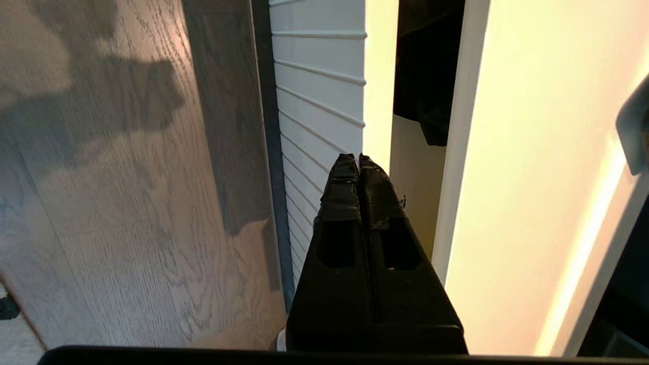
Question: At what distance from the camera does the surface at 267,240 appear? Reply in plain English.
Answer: Estimated at 677 millimeters.

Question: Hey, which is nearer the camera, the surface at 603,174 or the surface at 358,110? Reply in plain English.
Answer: The closer one is the surface at 358,110.

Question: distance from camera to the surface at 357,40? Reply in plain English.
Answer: Roughly 165 millimeters from the viewpoint.

